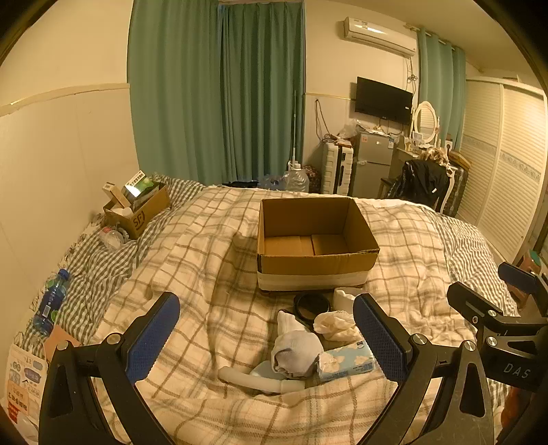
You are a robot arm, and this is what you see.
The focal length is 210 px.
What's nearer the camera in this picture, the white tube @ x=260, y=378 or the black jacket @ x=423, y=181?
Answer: It looks like the white tube is nearer.
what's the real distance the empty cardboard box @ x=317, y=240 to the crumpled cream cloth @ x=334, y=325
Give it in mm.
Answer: It's about 266 mm.
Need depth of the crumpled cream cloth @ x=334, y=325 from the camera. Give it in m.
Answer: 0.290 m.
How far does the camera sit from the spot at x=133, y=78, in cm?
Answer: That's 67.2 cm.
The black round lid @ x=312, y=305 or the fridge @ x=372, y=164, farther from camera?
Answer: The fridge is deeper.
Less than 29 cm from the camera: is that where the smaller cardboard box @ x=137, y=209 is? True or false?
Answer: false
